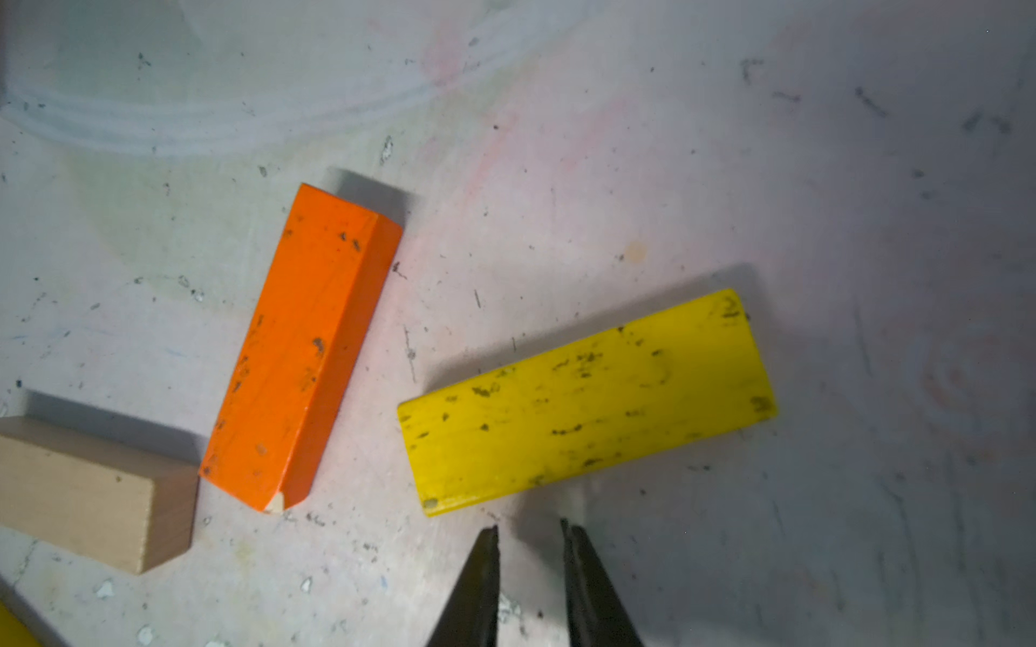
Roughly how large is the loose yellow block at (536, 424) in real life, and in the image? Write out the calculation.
Real span ≈ 9.0 cm
Endpoints: (411, 466), (758, 350)
Apparent span = √((758 - 411)² + (466 - 350)²) = 366 px
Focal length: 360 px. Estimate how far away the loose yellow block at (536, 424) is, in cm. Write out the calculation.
Depth = focal length · real span / apparent span = 360 · 9.0 / 366 = 8.9 cm
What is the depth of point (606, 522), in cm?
10.2
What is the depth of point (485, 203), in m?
0.11
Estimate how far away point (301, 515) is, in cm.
12.1
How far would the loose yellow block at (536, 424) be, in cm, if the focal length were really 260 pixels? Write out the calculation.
Depth = focal length · real span / apparent span = 260 · 9.0 / 366 = 6.4 cm
